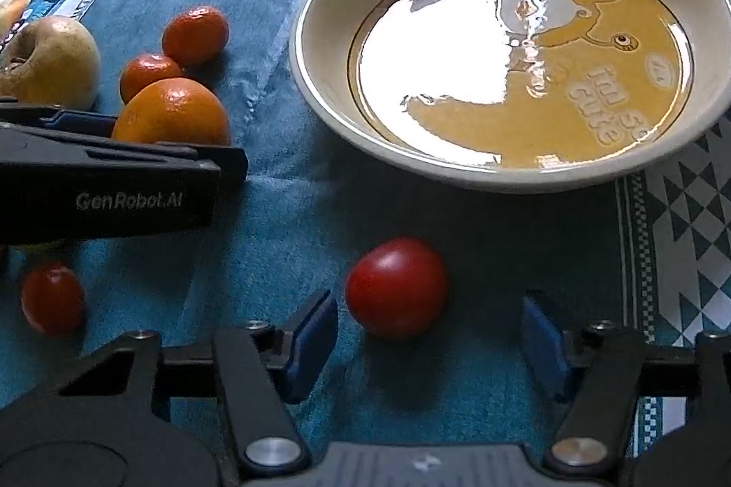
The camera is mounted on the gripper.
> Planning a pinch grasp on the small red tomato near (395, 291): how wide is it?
3.3cm
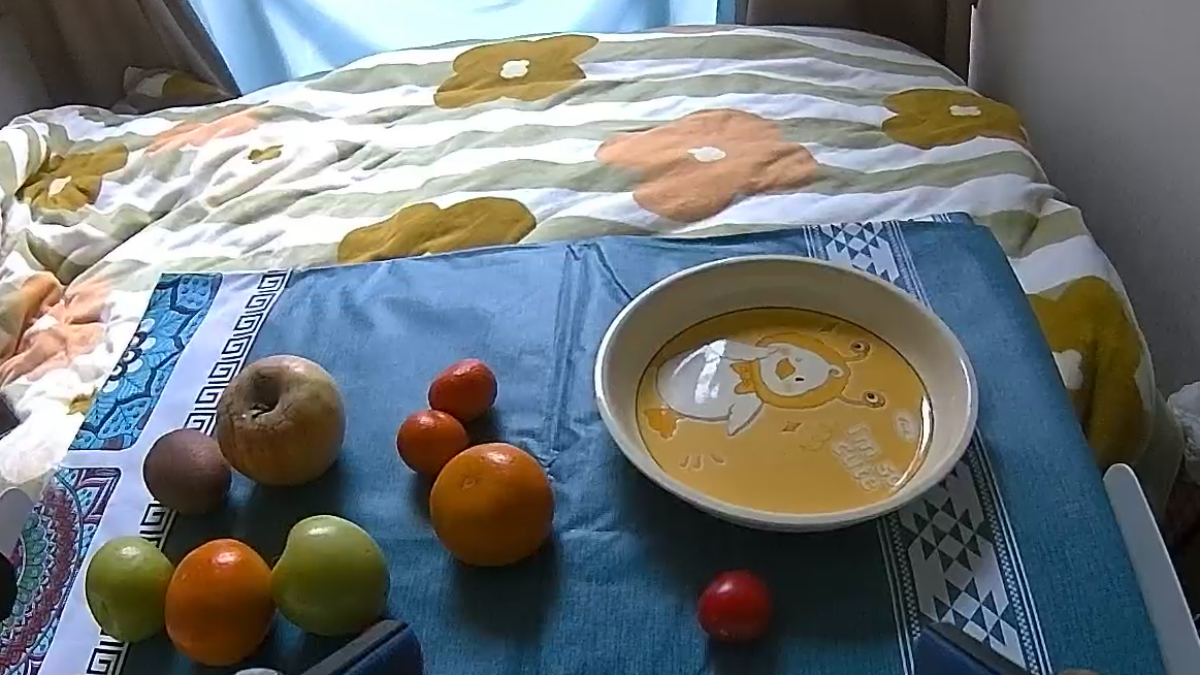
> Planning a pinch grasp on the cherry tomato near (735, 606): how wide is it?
3.2cm
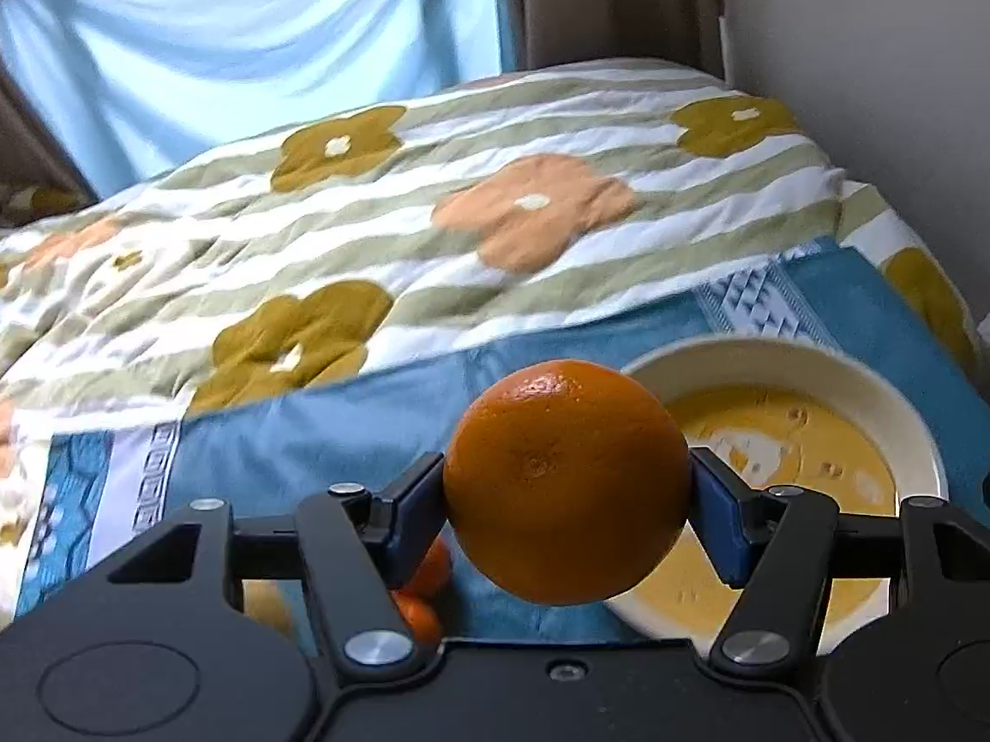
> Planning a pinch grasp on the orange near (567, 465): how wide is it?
5.1cm
